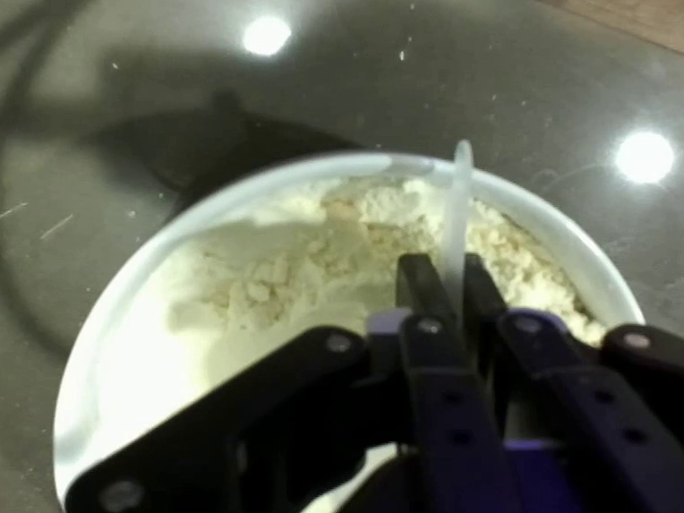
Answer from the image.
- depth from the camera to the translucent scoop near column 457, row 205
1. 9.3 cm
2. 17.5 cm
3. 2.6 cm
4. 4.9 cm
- 2
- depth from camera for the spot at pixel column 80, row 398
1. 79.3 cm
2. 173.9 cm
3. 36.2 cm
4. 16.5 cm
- 4
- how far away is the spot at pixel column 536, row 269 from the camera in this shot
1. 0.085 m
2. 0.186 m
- 2
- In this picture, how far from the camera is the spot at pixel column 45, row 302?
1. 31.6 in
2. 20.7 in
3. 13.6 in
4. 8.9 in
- 4
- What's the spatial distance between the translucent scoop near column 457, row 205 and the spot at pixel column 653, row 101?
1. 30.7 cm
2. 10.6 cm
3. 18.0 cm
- 2
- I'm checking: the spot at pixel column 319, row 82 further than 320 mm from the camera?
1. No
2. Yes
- 1
